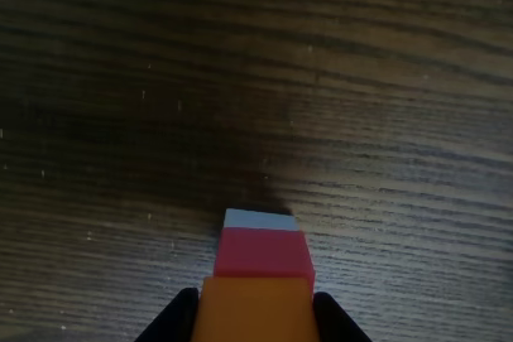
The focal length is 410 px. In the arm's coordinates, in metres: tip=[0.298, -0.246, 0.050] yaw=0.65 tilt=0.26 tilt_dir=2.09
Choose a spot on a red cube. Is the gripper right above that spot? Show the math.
Red cube: at (264, 251)
Going straight down, the gripper lands at: (251, 315)
Gap right in the picture ≈ 0.003 m
Gap up in the picture ≈ 0.008 m
Picture right, in the arm's axes = (cos(yaw), sin(yaw)) = (cos(0.65), sin(0.65)) = (0.796, 0.605)
Picture up, in the arm's axes = (-sin(yaw), cos(yaw)) = (-0.605, 0.796)
Move = gap right * picture right + gap up * picture up = 0.003 * (0.796, 0.605) + 0.008 * (-0.605, 0.796) = (-0.002, 0.008) m
Target = tip + move = (0.298, -0.246) + (-0.002, 0.008) = (0.296, -0.238) m
Length of the move = sqrt((-0.002)^2 + 0.008^2) = 0.008 m
Lined up (within 0.02 m)? 0.008 < 0.02, so yes
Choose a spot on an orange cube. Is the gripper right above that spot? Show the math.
Orange cube: at (255, 340)
Going straight down, the gripper lands at: (251, 315)
Gap right in the picture ≈ 0.000 m
Gap up in the picture ≈ 0.005 m (measured parallel to the ground, though from here the point appears below the landing spot)
Picture right, in the arm's axes = (cos(yaw), sin(yaw)) = (cos(0.65), sin(0.65)) = (0.796, 0.605)
Picture up, in the arm's axes = (-sin(yaw), cos(yaw)) = (-0.605, 0.796)
Move = gap right * picture right + gap up * picture up = 0.000 * (0.796, 0.605) + 0.005 * (-0.605, 0.796) = (-0.003, 0.004) m
Target = tip + move = (0.298, -0.246) + (-0.003, 0.004) = (0.295, -0.242) m
Length of the move = sqrt((-0.003)^2 + 0.004^2) = 0.005 m
Lined up (within 0.02 m)? 0.005 < 0.02, so yes
